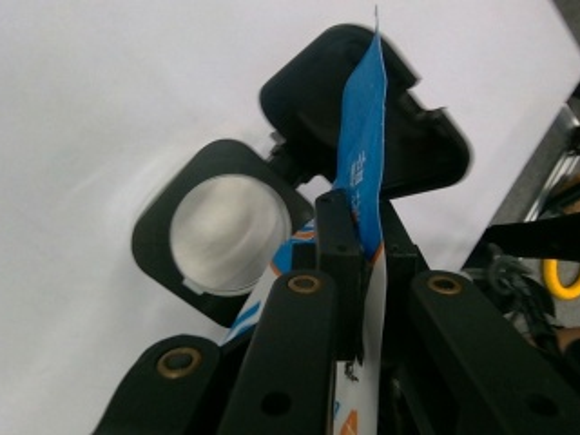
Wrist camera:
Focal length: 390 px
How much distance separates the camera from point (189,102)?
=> Somewhere near 253 mm.
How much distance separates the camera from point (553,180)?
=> Somewhere near 1346 mm.
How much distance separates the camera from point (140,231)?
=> Somewhere near 170 mm.
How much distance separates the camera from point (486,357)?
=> Somewhere near 55 mm.
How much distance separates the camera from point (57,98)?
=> Somewhere near 227 mm.
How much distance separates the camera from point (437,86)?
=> Somewhere near 321 mm.
